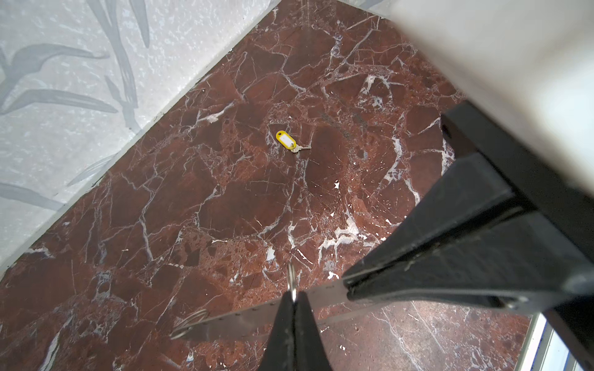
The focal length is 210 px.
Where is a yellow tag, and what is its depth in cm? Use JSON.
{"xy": [283, 137], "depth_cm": 40.9}
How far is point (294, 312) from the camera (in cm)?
7.9
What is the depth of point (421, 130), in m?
0.390
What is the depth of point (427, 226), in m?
0.084
